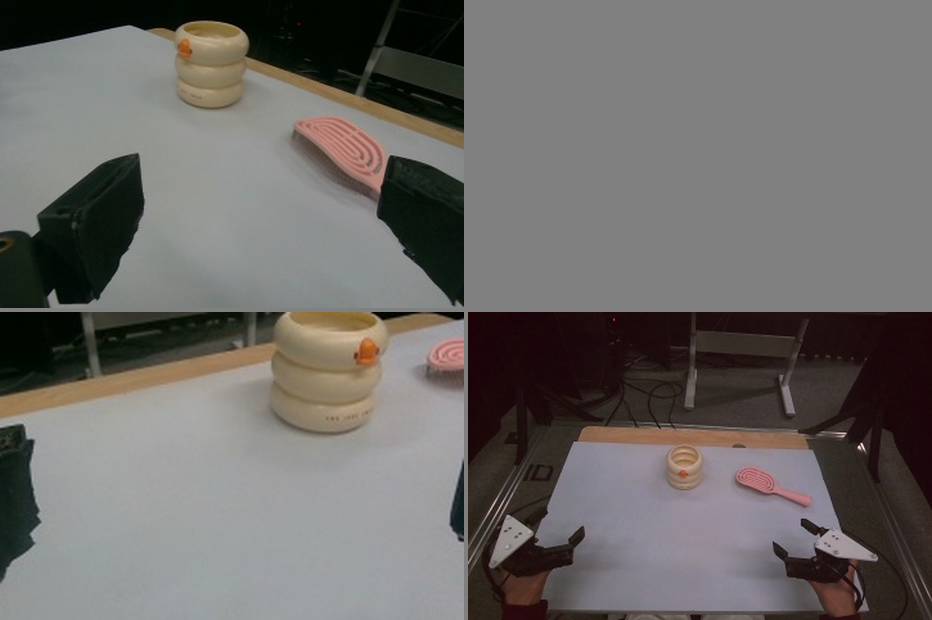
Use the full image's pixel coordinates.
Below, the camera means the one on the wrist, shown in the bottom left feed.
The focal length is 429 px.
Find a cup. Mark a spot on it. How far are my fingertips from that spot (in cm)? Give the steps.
Where the fingertips would meet: pixel (238, 456), depth ≈ 11.4 cm
Cup: pixel (329, 368), depth ≈ 36.5 cm
Forward = object depth − fingertip depth = 36.5 − 11.4 = 25.1 cm
Right of the fingertips ≈ 9.9 cm
Down from the fingertips ≈ -5.9 cm
Distance = √(forward² + right² + down²) = √(25.1² + 9.9² + (-5.9)²) = 27.6 cm
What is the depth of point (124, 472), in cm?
36.1
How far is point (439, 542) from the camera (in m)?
0.29
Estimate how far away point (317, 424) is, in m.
0.40
